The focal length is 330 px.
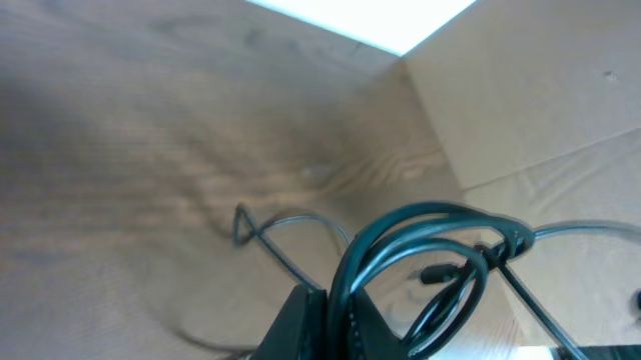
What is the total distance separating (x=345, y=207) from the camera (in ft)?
1.64

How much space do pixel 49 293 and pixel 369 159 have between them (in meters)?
0.47

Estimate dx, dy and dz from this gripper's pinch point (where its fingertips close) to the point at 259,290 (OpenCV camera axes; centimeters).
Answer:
(-6.8, 8.4, 25.5)

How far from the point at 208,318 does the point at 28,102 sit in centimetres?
24.1

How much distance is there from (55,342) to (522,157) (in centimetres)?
84.6

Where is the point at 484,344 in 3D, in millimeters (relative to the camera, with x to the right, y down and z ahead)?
(315, 321, 633)

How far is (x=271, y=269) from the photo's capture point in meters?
0.37

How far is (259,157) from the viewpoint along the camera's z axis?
0.42 meters

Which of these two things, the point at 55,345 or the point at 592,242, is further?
the point at 592,242

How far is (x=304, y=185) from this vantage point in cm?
45.7

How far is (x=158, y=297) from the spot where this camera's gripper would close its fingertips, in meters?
0.24

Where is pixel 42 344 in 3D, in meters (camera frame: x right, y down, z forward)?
(-0.195, 0.113, 0.223)

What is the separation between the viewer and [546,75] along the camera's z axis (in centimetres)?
70.1

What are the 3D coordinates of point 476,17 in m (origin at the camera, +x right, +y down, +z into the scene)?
(0.372, -0.401, 0.786)

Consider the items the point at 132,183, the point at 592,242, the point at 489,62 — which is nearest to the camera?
the point at 132,183

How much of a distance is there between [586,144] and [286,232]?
66.0 cm

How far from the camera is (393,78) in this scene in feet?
2.65

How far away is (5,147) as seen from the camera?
0.810 ft

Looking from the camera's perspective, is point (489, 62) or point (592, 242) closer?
point (592, 242)

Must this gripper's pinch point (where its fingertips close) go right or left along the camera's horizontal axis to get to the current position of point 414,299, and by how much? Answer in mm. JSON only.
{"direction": "right", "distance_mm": 150}

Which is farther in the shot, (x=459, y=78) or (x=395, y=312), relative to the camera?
(x=459, y=78)

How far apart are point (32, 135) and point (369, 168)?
45.4 centimetres

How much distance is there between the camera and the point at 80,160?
0.28 meters

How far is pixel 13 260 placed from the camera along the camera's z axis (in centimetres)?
22.8

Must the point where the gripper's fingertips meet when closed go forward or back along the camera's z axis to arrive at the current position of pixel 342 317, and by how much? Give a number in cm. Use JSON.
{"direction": "back", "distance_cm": 2.0}

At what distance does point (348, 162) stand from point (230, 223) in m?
0.25

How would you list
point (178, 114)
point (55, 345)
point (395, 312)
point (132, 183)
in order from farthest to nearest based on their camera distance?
1. point (395, 312)
2. point (178, 114)
3. point (132, 183)
4. point (55, 345)
